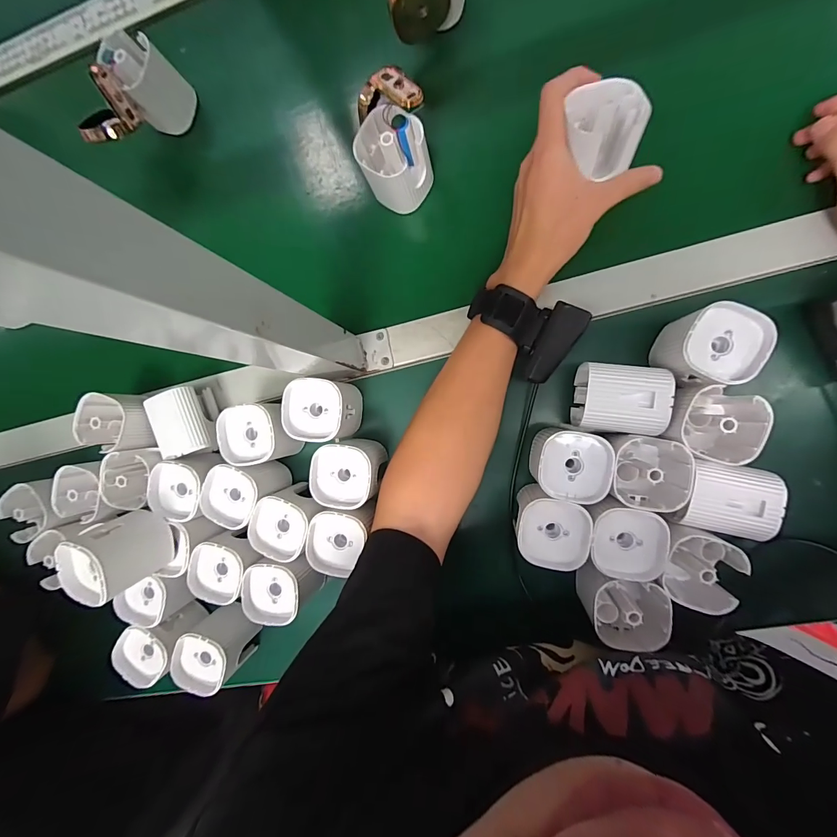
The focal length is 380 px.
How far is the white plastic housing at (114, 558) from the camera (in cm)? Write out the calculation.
Edge pixels: (60, 586), (170, 529)
True span ~ 10.7 cm
Apparent span = sqrt((170 - 60)**2 + (586 - 529)**2) = 124 px
Distance = focal length * true span / apparent span = 380 * 10.7 / 124 = 32.8 cm
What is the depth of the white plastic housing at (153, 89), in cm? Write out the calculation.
Edge pixels: (106, 37), (190, 129)
True span ~ 12.5 cm
Apparent span = sqrt((190 - 106)**2 + (129 - 37)**2) = 125 px
Distance = focal length * true span / apparent span = 380 * 12.5 / 125 = 38.0 cm
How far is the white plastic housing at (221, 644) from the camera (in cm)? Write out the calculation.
Edge pixels: (242, 610), (174, 684)
True span ~ 10.0 cm
Apparent span = sqrt((242 - 174)**2 + (684 - 610)**2) = 100 px
Distance = focal length * true span / apparent span = 380 * 10.0 / 100 = 38.0 cm
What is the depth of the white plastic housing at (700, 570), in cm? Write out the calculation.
Edge pixels: (669, 549), (750, 574)
True span ~ 6.8 cm
Apparent span = sqrt((750 - 669)**2 + (574 - 549)**2) = 85 px
Distance = focal length * true span / apparent span = 380 * 6.8 / 85 = 30.4 cm
